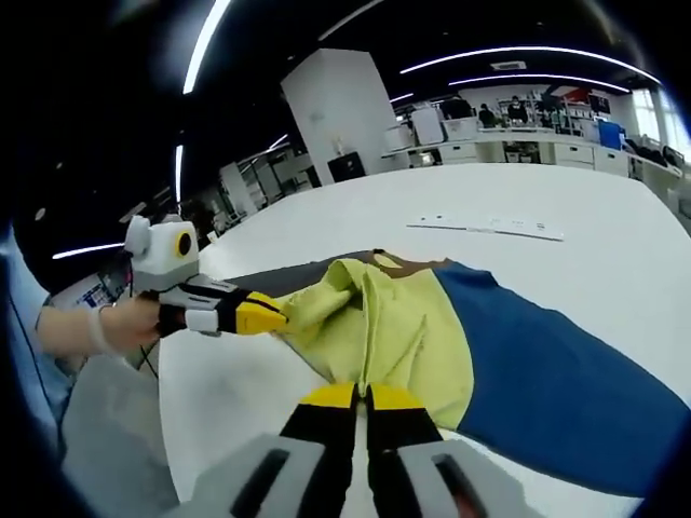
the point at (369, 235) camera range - 45.8 cm
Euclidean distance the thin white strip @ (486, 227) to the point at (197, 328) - 41.7 cm
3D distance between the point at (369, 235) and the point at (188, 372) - 42.7 cm
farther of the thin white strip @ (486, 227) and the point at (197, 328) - the thin white strip @ (486, 227)
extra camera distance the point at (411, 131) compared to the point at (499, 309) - 185.2 cm
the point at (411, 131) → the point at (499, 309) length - 248.0 cm
